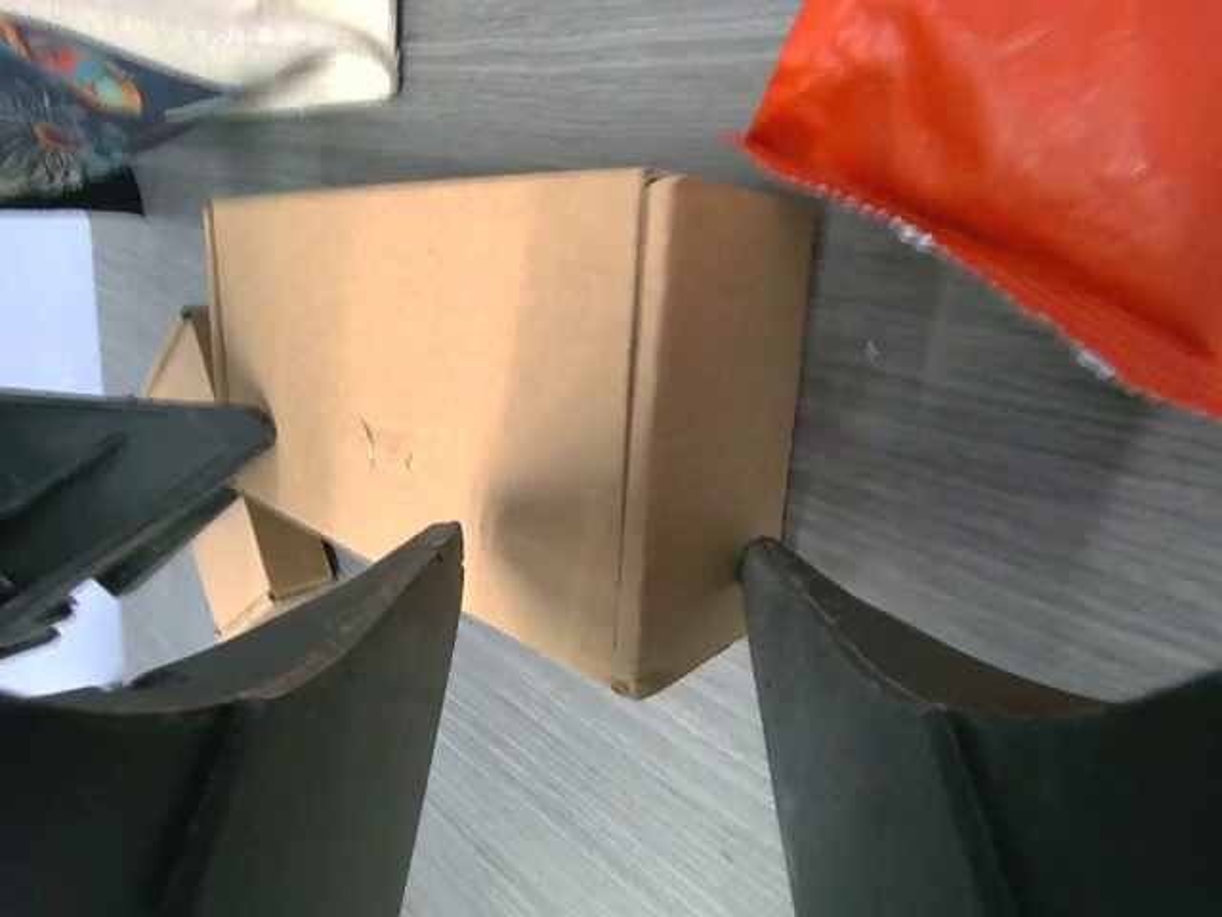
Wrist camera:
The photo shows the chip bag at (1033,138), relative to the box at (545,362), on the right.
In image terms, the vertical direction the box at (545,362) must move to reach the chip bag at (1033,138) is up.
